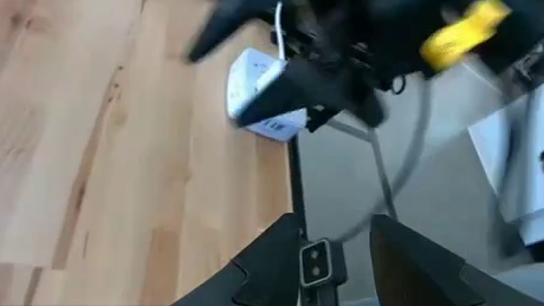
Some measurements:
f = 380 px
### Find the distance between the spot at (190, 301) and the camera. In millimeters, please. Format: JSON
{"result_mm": 61}

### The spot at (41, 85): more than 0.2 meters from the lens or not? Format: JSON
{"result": true}

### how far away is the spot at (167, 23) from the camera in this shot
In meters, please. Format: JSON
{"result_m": 0.514}

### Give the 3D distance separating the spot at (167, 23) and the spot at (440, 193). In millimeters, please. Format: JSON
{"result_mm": 2324}

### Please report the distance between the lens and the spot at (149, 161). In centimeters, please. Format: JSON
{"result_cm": 39.4}

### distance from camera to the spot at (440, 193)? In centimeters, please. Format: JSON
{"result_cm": 243.0}

